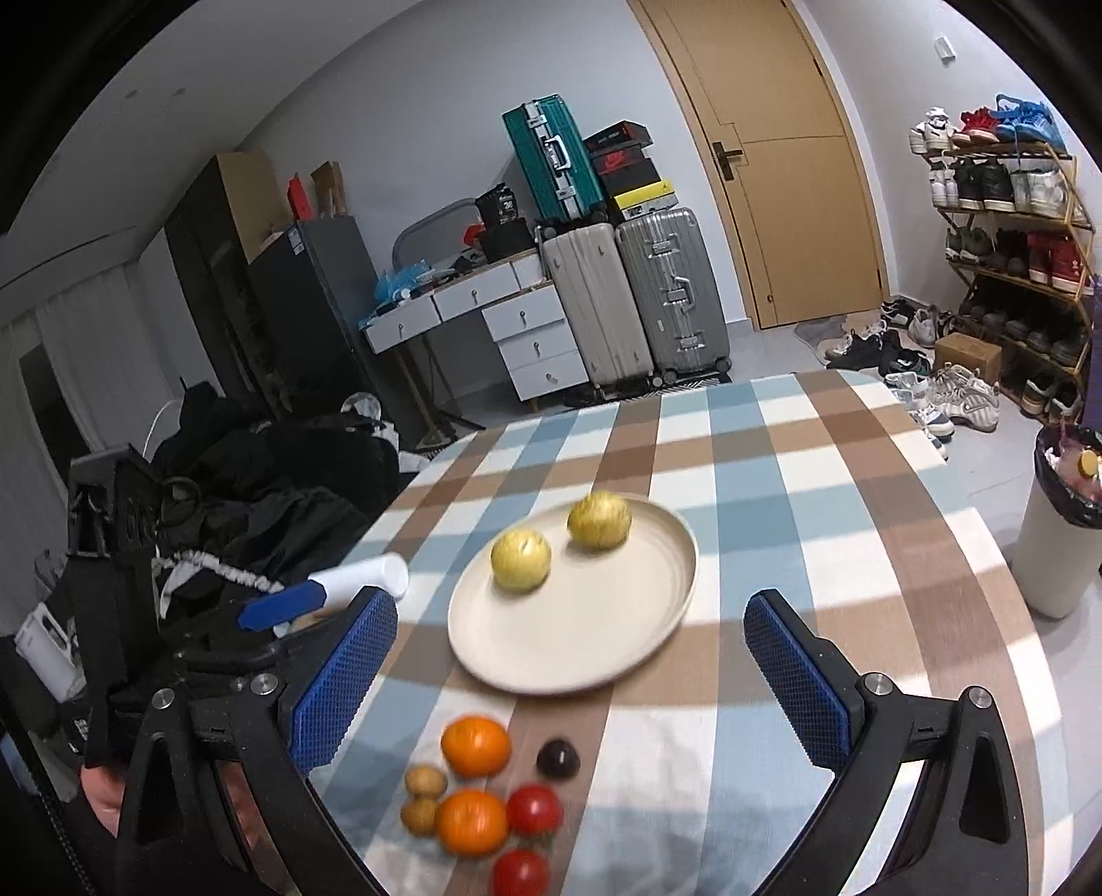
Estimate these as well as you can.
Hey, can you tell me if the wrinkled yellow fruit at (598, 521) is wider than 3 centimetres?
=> yep
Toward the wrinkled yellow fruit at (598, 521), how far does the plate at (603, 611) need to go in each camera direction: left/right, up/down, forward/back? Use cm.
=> left: 0 / up: 6 / forward: 3
